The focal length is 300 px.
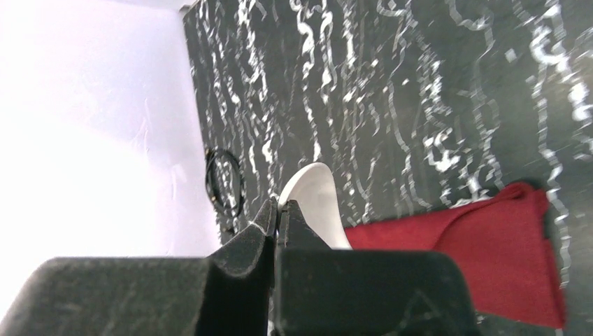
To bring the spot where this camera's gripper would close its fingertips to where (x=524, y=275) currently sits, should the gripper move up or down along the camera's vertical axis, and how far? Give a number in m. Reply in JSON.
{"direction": "down", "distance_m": 0.074}

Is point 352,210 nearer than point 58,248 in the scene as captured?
Yes

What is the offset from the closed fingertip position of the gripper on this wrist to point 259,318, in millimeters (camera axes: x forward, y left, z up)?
(-88, 0, -12)

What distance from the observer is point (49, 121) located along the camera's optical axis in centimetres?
56.5

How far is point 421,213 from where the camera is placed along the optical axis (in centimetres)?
35.7

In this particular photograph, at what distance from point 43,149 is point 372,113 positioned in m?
0.59

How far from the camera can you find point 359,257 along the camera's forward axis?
3.3 cm

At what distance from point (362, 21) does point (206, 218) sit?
22.78 inches

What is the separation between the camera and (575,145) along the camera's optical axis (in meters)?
0.25

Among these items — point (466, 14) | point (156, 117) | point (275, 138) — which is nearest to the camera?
point (466, 14)

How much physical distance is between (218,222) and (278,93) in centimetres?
38.8

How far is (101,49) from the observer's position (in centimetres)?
62.8

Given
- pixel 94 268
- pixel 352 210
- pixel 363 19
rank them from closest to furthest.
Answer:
pixel 94 268 < pixel 363 19 < pixel 352 210

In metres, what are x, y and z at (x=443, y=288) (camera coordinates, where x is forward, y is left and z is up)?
(0.032, -0.016, -0.012)

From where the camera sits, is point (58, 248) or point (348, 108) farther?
point (58, 248)

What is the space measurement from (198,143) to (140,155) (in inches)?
5.35

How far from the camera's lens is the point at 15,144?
53.2 centimetres

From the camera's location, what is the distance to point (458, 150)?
0.32 metres

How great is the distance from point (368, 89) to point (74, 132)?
22.32 inches

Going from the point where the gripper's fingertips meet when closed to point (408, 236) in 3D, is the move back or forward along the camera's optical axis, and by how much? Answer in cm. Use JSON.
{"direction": "forward", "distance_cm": 18.7}

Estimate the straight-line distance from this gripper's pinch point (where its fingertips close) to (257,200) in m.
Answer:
0.47

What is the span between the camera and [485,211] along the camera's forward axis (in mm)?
277

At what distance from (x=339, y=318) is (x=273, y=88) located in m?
0.52

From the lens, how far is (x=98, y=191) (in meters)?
0.61

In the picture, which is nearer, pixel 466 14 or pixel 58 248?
pixel 466 14

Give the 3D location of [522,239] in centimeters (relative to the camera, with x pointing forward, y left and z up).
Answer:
(25.8, -19.4, -5.9)

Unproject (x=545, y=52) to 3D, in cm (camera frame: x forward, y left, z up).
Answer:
(25.3, -20.9, 10.0)
